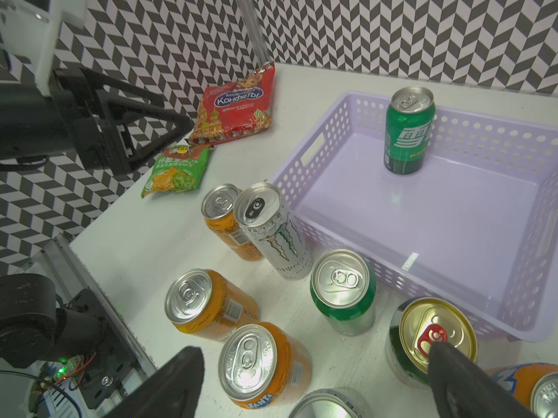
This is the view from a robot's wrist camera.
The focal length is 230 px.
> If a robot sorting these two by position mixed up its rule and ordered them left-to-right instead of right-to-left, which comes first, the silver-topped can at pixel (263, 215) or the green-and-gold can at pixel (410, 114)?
The silver-topped can
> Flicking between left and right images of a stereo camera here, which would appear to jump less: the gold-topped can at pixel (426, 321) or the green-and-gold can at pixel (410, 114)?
The green-and-gold can
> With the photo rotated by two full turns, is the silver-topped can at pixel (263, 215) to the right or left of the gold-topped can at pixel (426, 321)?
Left
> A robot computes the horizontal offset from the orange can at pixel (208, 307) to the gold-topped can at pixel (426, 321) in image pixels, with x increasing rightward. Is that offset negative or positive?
Positive
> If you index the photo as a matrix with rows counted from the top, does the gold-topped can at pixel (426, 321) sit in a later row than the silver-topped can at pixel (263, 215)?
Yes
